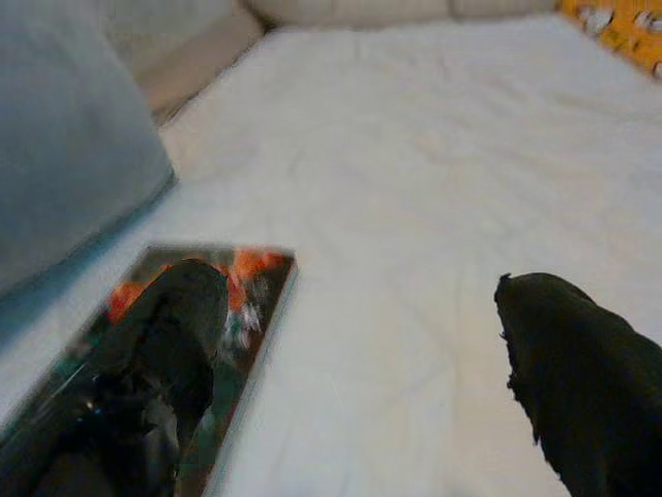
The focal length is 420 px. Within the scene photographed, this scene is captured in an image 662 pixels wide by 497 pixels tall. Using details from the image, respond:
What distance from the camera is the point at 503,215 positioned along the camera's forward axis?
1.356 ft

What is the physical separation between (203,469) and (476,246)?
281 mm

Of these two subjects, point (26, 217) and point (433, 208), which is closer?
point (26, 217)

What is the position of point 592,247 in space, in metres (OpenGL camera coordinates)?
(0.232, -0.003, -0.366)

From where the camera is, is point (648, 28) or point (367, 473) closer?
point (367, 473)

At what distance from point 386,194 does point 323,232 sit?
0.094 meters

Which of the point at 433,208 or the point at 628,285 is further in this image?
the point at 433,208

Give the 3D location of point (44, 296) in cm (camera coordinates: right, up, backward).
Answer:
(-25.2, -4.6, -36.9)

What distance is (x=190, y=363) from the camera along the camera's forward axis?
77mm

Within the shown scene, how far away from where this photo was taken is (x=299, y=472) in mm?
241

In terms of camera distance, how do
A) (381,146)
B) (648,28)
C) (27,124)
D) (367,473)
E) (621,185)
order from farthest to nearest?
(648,28)
(381,146)
(621,185)
(27,124)
(367,473)

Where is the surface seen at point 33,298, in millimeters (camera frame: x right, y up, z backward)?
(-261, -48, -368)

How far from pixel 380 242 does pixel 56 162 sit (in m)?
0.278

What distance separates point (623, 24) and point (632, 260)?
726 mm

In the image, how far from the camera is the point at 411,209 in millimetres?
435

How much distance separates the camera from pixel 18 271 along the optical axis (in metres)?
0.316

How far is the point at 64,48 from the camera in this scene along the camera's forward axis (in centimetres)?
34.6

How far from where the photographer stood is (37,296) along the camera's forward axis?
37.0 centimetres

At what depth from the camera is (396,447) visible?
24.9cm

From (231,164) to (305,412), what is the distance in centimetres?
36.8

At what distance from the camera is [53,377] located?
296 mm

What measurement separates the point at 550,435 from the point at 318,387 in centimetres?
21.9

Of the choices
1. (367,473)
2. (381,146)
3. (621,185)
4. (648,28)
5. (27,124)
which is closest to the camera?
(367,473)
